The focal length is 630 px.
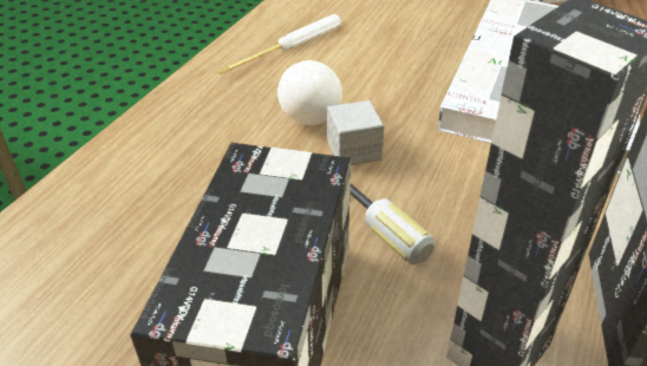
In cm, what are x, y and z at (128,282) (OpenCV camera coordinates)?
(-11.2, 5.7, 37.8)

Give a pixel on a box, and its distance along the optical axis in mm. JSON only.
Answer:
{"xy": [548, 180], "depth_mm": 226}

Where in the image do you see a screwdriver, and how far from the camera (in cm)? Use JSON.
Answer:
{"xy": [293, 39], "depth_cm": 57.0}

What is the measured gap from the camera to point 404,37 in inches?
23.37

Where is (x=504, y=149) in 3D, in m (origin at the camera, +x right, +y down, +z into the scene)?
(0.068, -0.013, 0.234)

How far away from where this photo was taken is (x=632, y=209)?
316 mm

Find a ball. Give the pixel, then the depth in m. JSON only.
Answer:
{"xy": [308, 92], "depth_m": 0.456}

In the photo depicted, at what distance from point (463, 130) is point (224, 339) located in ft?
0.927

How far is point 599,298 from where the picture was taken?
0.355m

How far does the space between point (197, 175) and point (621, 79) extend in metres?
0.316

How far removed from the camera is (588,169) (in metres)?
0.212

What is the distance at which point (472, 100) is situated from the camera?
0.474 meters

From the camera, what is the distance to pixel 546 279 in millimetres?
252

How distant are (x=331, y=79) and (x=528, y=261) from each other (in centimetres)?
24.8

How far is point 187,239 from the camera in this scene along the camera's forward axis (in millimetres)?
299

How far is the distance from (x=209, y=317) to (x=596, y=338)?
8.45 inches

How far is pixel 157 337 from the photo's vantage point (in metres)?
0.260
